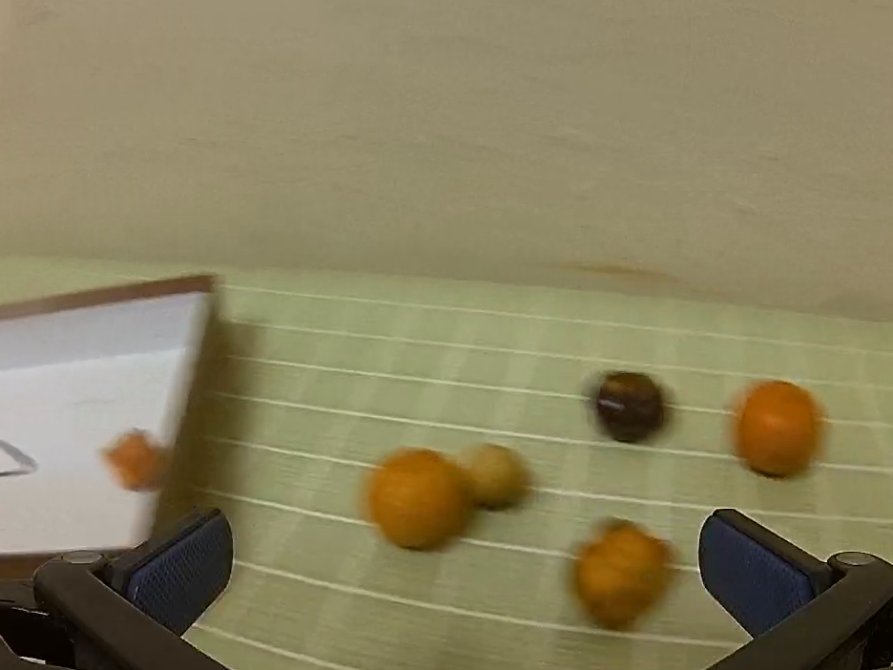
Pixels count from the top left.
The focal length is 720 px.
The orange fruit at (778,422) needs to end up where the dark wrinkled fruit at (630,405) is; how far left/right, up/down and forward/back should it go by the camera's axes?
[A] right: 5.9cm, up: 0.6cm and forward: 3.5cm
[B] left: 5.9cm, up: 0.6cm and forward: 3.5cm
[B]
Is the dark wrinkled fruit at (630,405) too wide to be grasped by fingers that can open only to 2cm?
[A] Yes
[B] No
[A]
